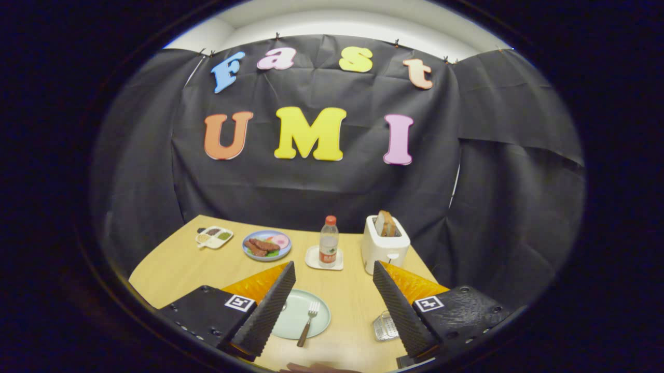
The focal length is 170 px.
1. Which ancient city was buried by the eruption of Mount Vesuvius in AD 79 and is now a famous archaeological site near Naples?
Pompeii
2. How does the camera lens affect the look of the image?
It gives a wide, curved fisheye view with dark areas around the edges.
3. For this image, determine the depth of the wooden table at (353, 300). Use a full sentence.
The wooden table at (353, 300) sits 385 mm from the camera.
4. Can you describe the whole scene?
A two-jawed gripper reaches over a light wooden table set with a toaster holding bread, a bottle with a red cap, a plate of food, a small divided dish and a pale plate with a fork. Behind the table hangs a black cloth with colorful letters spelling "Fast UMI".
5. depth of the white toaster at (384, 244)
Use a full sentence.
The depth of the white toaster at (384, 244) is 451 mm.
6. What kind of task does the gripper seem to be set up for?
Setting or serving a breakfast table
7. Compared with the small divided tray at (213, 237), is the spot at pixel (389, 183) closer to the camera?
No.
